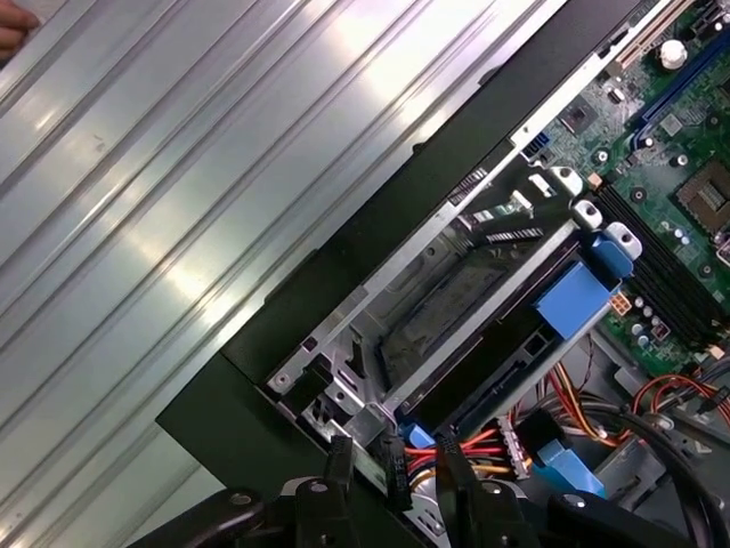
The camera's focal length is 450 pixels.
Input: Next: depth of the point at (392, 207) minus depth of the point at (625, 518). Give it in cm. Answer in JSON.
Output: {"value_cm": 6.3}
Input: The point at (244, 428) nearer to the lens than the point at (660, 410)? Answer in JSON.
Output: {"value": true}
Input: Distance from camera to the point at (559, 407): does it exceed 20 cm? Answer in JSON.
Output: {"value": true}
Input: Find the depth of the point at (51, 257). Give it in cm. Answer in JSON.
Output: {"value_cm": 33.4}
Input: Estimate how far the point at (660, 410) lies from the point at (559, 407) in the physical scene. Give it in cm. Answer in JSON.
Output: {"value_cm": 9.5}
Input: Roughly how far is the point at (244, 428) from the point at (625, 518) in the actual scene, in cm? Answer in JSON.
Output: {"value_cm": 12.1}
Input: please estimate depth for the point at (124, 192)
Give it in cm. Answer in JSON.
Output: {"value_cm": 33.3}
